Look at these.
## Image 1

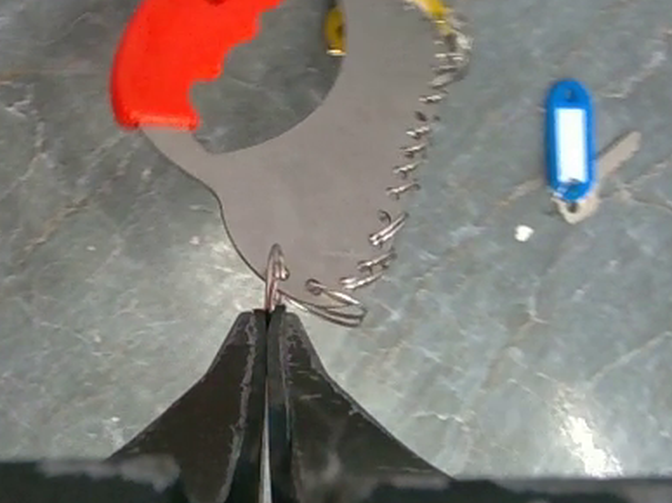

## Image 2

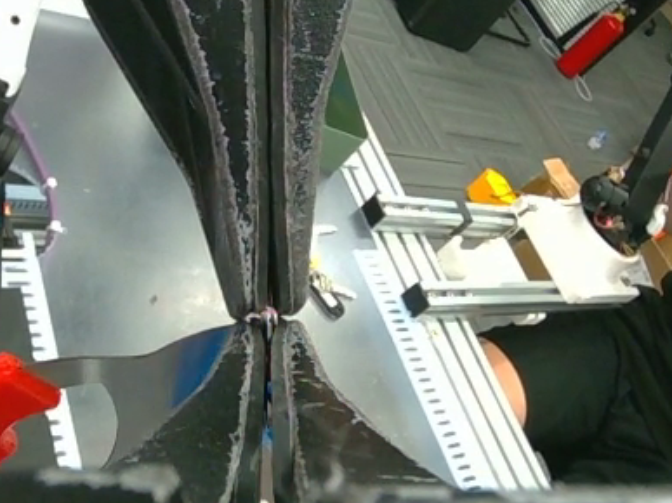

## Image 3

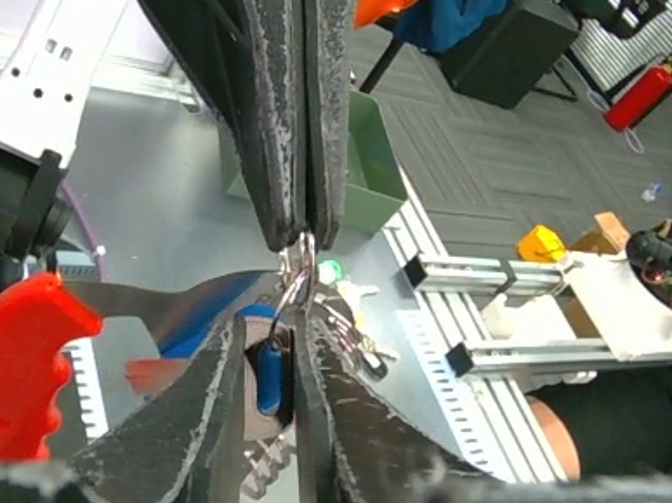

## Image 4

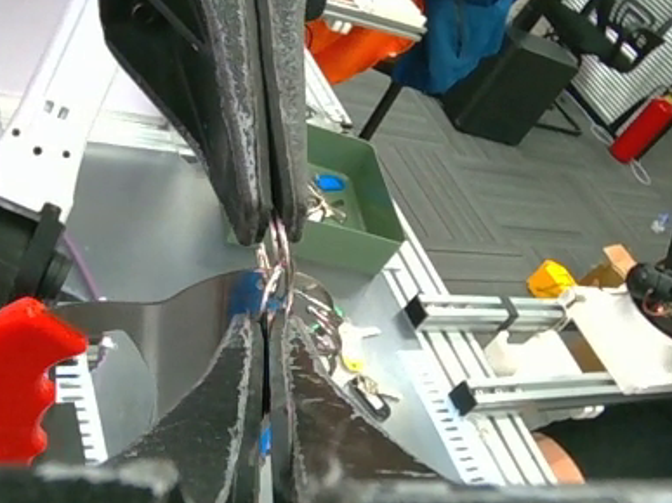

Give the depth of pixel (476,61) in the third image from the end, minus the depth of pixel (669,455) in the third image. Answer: 2448 mm
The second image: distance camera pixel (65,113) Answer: ~651 mm
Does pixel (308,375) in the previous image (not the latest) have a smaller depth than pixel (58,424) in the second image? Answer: yes
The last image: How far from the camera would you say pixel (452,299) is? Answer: ~866 mm
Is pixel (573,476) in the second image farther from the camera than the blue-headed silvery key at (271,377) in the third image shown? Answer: yes
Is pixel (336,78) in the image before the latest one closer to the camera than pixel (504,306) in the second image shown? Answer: yes
